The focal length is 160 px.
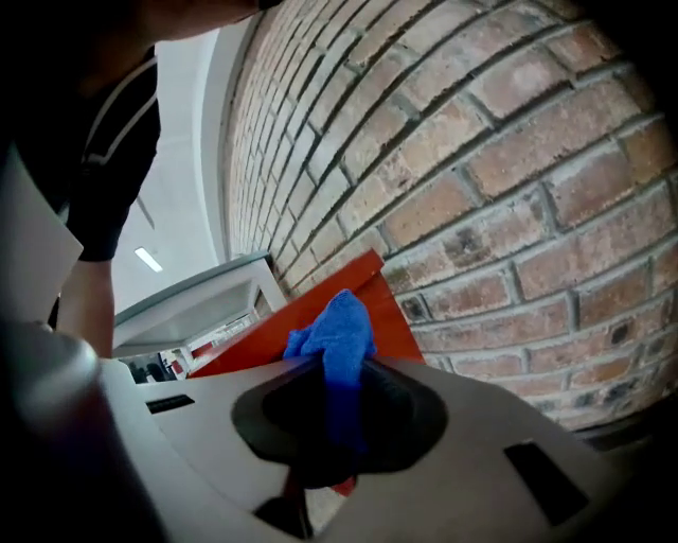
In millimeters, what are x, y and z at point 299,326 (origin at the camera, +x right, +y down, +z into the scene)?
(-33, 42, 120)

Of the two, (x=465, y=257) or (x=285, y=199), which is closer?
(x=465, y=257)

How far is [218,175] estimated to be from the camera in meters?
0.760

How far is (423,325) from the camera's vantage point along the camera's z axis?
22.8 centimetres

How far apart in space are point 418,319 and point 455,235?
0.137 m

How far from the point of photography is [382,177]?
191 millimetres

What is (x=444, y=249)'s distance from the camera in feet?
0.564

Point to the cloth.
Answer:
(336,337)

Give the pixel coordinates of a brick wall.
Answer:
(499, 170)

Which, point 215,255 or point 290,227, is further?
point 215,255

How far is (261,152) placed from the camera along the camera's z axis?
0.383 metres

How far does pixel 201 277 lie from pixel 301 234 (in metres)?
0.367

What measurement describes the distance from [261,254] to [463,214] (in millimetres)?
584

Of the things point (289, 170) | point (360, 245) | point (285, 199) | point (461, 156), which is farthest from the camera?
point (285, 199)

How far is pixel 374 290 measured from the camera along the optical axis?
0.564ft

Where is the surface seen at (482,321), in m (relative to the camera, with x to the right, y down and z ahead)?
(0.180, 0.064, 0.161)

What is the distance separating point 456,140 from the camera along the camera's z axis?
11.6cm

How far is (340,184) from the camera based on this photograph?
0.242m

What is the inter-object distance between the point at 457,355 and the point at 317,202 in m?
0.361
